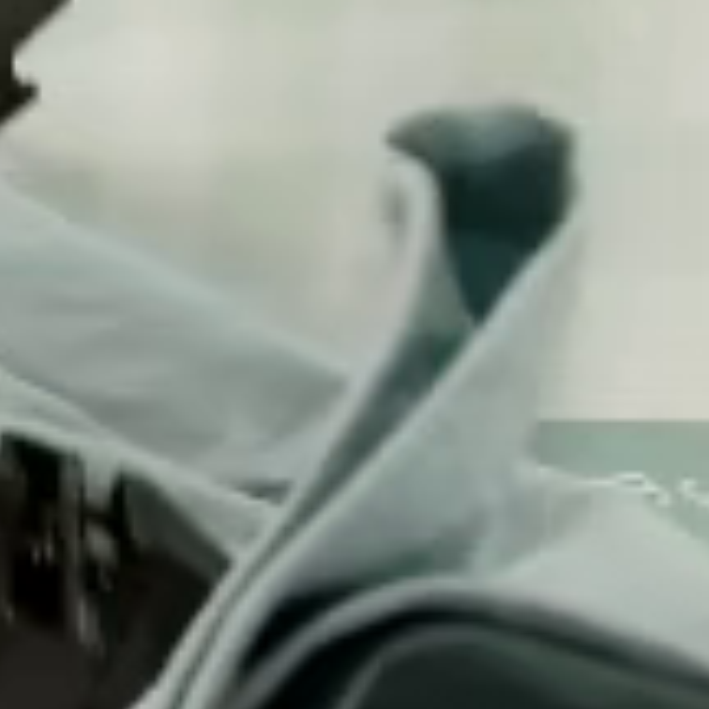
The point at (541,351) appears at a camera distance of 42.4 cm.
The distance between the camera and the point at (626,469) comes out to 41.3 cm.
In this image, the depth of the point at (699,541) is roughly 40.3 cm.
